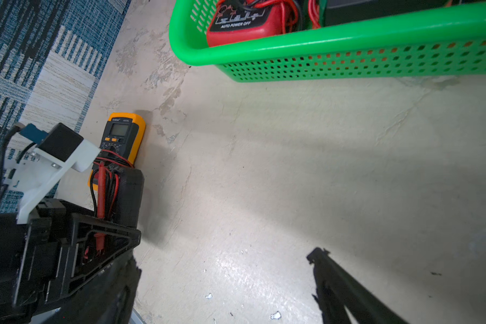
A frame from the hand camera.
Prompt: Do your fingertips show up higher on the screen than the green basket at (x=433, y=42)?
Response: No.

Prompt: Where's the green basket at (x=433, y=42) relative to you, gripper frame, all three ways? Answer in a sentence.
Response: The green basket at (x=433, y=42) is 11.8 centimeters right, 9.8 centimeters up and 5.9 centimeters forward.

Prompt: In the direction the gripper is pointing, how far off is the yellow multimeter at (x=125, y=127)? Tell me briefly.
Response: Roughly 26.5 centimeters.

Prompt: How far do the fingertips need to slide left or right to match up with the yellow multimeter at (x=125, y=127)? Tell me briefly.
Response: Probably 18.6 centimeters left.

